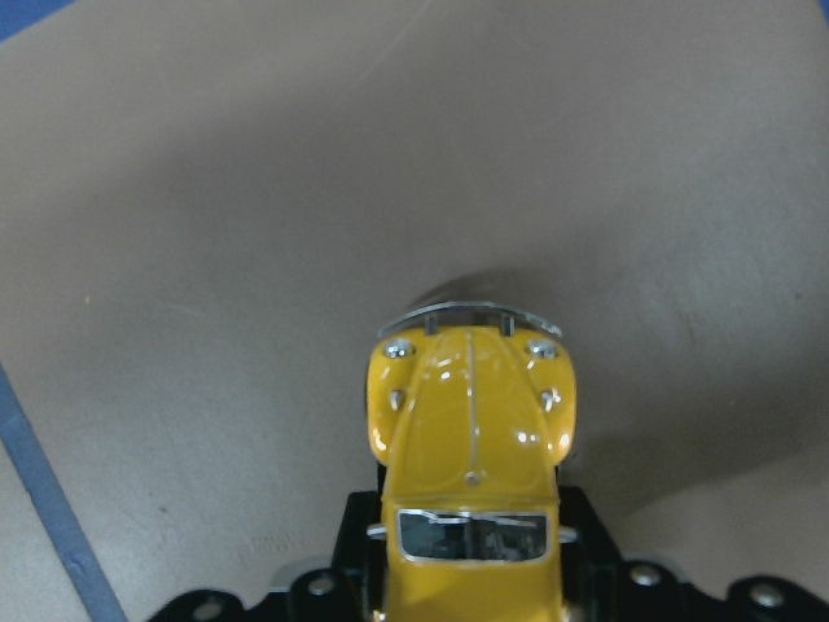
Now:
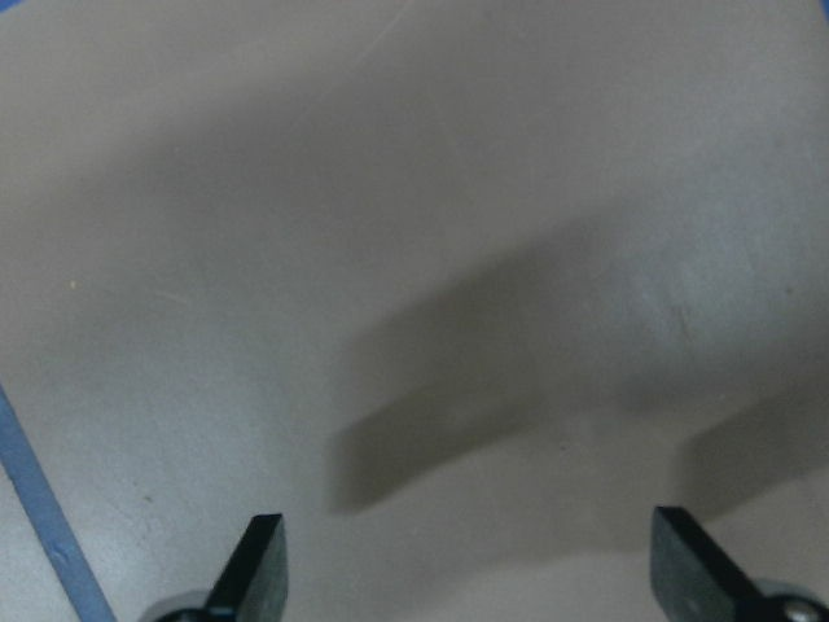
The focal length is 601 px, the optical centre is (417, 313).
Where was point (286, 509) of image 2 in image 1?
[300, 520]
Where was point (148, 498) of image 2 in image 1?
[163, 509]
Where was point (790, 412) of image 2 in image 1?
[800, 417]
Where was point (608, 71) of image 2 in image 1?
[612, 82]
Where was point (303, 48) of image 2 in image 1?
[311, 64]
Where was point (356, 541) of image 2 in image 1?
hidden
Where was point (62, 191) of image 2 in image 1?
[77, 207]
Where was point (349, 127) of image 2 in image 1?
[357, 141]
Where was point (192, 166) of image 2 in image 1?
[203, 181]
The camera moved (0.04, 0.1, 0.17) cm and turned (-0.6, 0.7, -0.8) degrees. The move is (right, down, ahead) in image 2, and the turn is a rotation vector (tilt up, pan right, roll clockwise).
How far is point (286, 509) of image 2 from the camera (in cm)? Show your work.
Match in image 1: (300, 520)
Lens distortion: small
Corrected for the turn = (300, 520) rotated by (0.6, -0.7, 0.8) degrees = (290, 512)
Disparity in x = 290 − 286 = 4 px, too small to triangulate
Depth by eye ≈ 16.2 cm
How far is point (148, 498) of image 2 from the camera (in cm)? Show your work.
Match in image 1: (163, 509)
Lens distortion: small
Corrected for the turn = (163, 509) rotated by (0.6, -0.7, 0.8) degrees = (152, 499)
Disparity in x = 152 − 148 = 4 px, too small to triangulate
Depth by eye ≈ 16.4 cm
